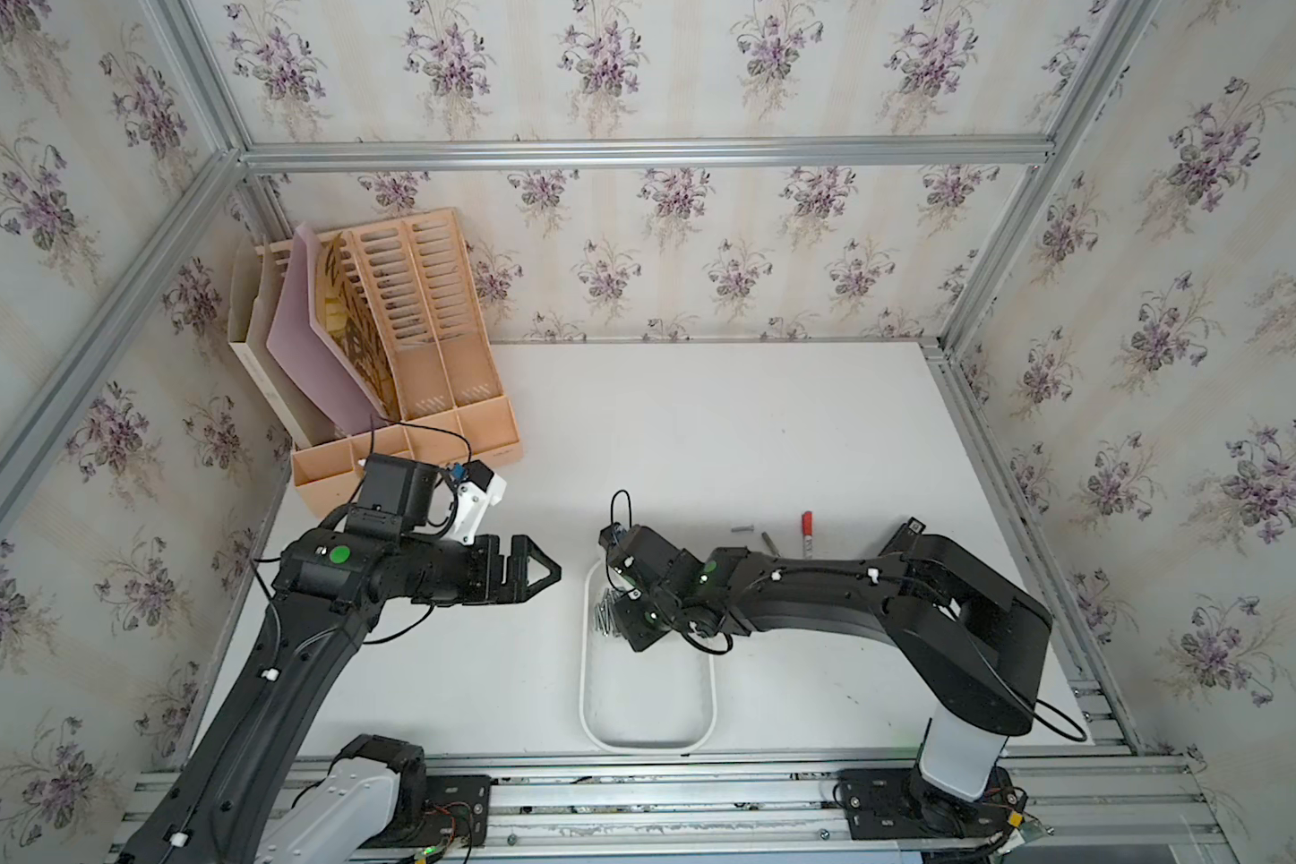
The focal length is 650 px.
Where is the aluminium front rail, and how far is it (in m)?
(757, 807), 0.763 m
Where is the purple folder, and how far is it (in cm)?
(298, 344), 86.0 cm
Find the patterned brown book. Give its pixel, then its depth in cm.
(347, 317), 99.4 cm
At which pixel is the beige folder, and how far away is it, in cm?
(253, 309), 84.0 cm
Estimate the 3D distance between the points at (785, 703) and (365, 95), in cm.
100.3
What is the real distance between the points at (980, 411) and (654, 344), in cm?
61.0
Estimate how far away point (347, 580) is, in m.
0.495
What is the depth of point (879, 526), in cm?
98.0
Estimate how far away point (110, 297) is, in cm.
72.7
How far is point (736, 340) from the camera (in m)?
1.263
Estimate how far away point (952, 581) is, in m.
0.522
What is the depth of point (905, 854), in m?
0.726
